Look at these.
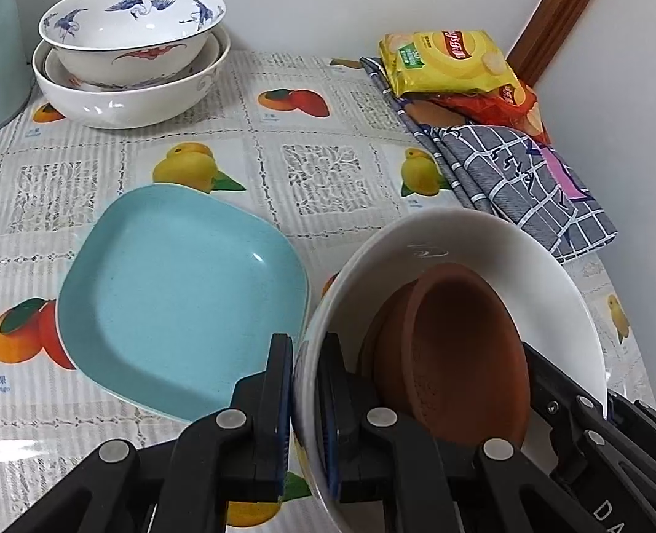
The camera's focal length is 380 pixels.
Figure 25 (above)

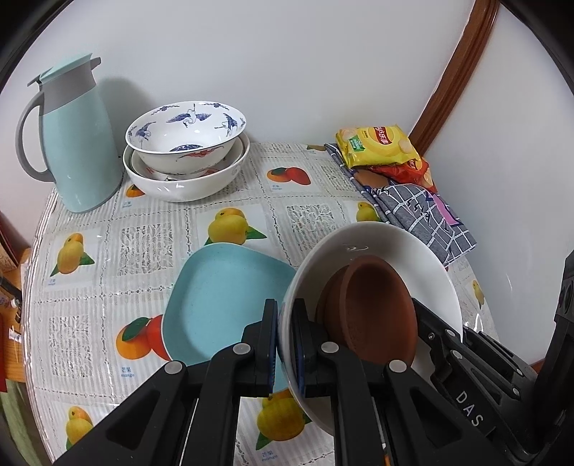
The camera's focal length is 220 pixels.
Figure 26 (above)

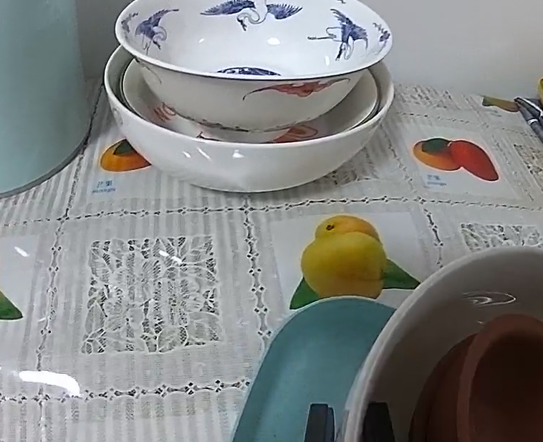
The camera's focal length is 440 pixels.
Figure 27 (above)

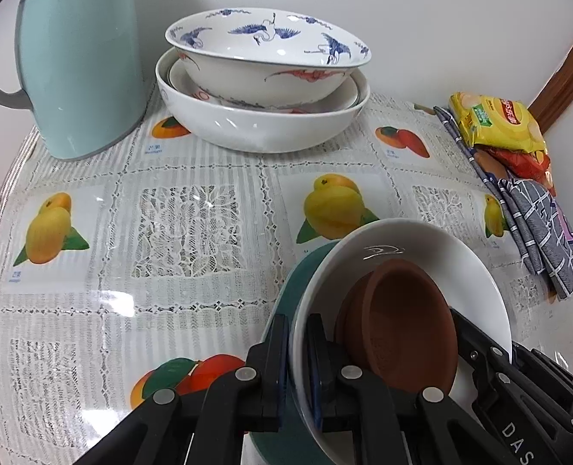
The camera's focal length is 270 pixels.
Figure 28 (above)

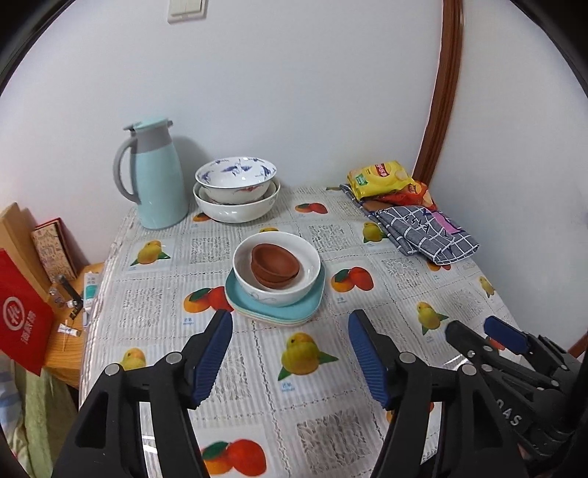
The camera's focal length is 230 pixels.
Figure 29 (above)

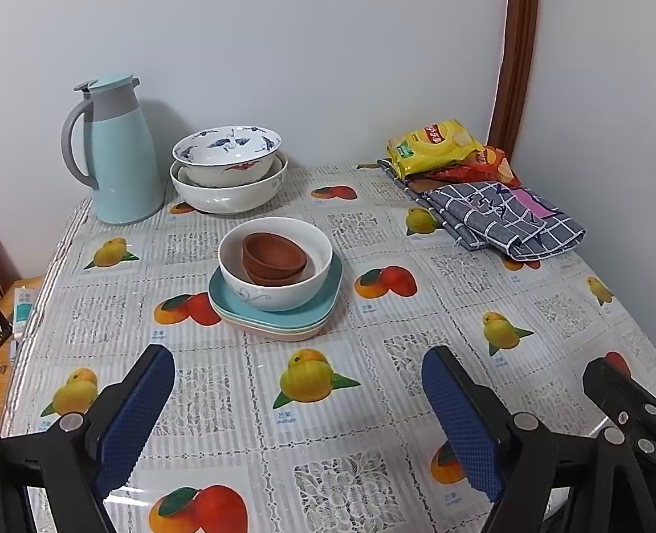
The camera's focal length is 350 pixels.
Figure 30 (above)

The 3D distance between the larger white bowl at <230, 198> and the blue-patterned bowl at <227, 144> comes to 6.8in.
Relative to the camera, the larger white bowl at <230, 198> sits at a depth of 19.1in.
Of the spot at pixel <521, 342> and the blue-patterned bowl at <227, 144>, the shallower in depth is the spot at pixel <521, 342>.
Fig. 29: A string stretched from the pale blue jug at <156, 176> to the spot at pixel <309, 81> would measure 17.1in.
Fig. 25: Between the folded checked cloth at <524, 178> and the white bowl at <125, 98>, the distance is 17.3in.
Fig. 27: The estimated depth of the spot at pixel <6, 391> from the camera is 7.6in.
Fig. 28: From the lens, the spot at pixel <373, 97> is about 13.6in away.
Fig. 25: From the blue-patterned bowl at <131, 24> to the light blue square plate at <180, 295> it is 12.5in.
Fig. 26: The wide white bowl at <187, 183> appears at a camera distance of 9.3in.
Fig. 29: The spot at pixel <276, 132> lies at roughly 20.8in from the camera.
